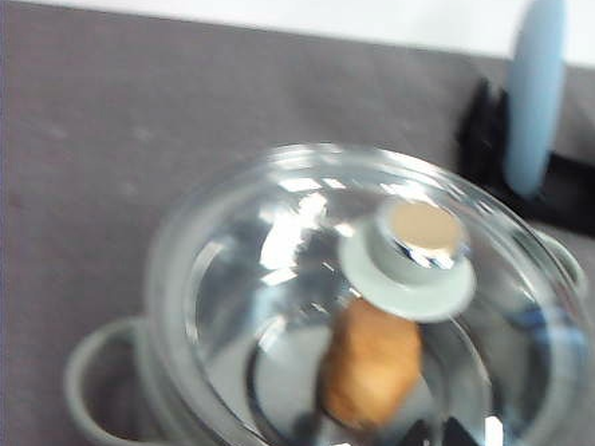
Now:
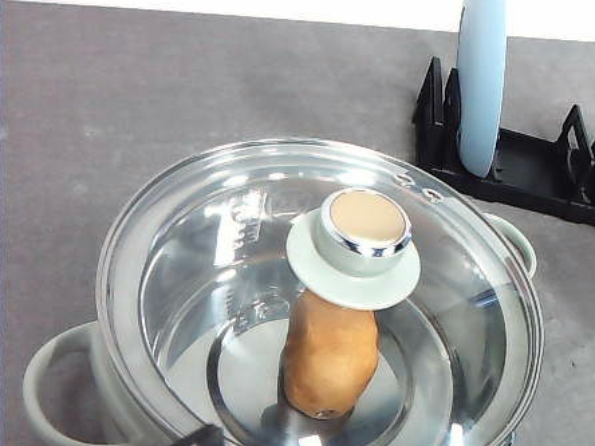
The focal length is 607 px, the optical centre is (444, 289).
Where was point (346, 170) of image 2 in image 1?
[401, 181]
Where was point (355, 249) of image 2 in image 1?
[411, 258]
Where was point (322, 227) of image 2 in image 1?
[379, 234]
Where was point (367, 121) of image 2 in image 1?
[411, 136]
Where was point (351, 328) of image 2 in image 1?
[394, 339]
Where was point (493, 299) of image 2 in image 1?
[539, 319]
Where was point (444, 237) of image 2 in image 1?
[492, 254]
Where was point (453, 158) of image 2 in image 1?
[497, 178]
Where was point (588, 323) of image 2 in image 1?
out of view
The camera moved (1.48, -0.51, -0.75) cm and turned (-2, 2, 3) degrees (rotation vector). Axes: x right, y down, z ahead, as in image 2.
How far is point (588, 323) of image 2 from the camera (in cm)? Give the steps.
In image 1: out of view, so can't triangulate
Depth: about 59.5 cm
